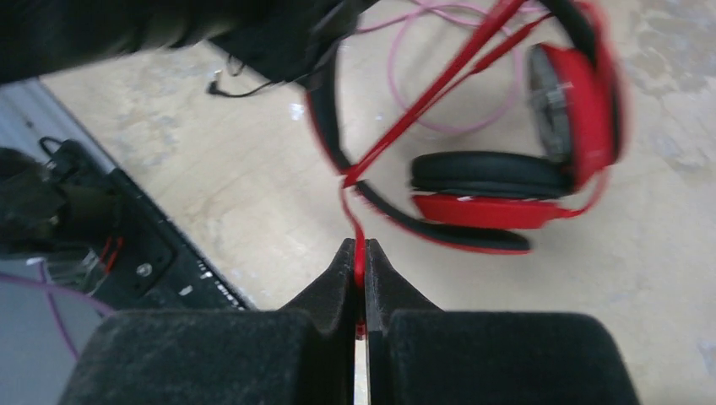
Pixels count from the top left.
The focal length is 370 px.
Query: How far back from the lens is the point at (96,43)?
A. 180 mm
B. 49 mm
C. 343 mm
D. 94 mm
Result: D.
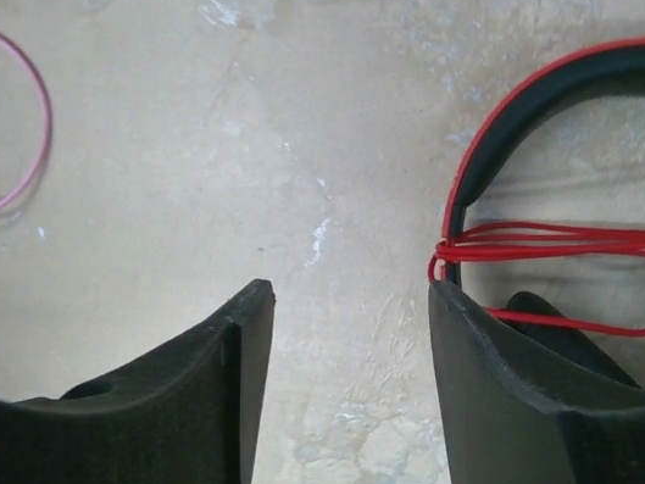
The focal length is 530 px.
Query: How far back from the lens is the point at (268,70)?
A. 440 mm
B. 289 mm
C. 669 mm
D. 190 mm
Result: B.
